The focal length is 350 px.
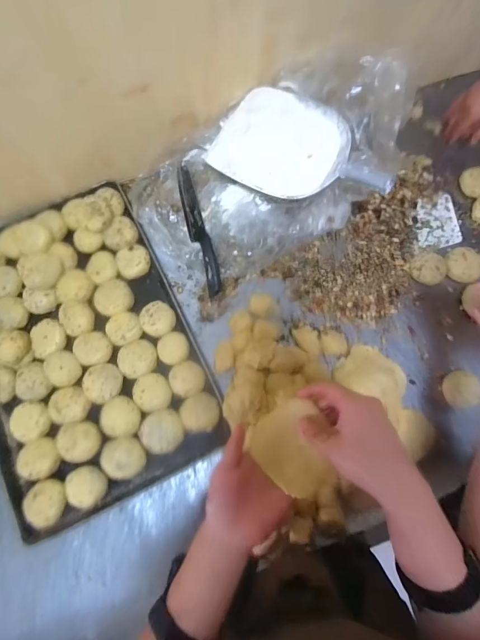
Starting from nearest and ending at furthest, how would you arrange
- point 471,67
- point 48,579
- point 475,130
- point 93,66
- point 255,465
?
point 255,465 → point 93,66 → point 48,579 → point 475,130 → point 471,67

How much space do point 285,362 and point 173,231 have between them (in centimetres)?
33.0

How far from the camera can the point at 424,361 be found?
0.653 metres

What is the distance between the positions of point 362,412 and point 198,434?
0.353 metres

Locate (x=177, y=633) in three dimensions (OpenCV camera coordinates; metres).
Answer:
(-0.060, 0.300, 0.337)

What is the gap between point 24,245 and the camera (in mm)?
673

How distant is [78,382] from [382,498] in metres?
0.535

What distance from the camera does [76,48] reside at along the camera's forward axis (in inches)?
19.62

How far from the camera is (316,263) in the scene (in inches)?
27.64

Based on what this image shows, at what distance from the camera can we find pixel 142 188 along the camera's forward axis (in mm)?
743

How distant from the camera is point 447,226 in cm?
71.3

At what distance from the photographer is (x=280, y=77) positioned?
0.628 meters

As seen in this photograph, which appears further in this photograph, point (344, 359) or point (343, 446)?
point (344, 359)

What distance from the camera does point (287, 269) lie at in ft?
2.302

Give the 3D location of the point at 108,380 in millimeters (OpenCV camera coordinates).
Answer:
(-237, 109, 633)

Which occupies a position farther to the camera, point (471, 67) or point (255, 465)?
point (471, 67)

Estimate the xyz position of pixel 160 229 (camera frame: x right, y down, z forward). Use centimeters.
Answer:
(-15.5, -17.6, 68.3)

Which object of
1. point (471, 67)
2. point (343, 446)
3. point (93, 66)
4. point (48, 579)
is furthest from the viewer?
point (471, 67)

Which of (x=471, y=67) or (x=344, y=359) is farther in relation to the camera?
(x=471, y=67)

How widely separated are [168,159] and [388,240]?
0.471 meters

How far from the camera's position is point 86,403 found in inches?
25.05

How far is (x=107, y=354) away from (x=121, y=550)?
33.3cm

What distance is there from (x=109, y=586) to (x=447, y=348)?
2.379ft
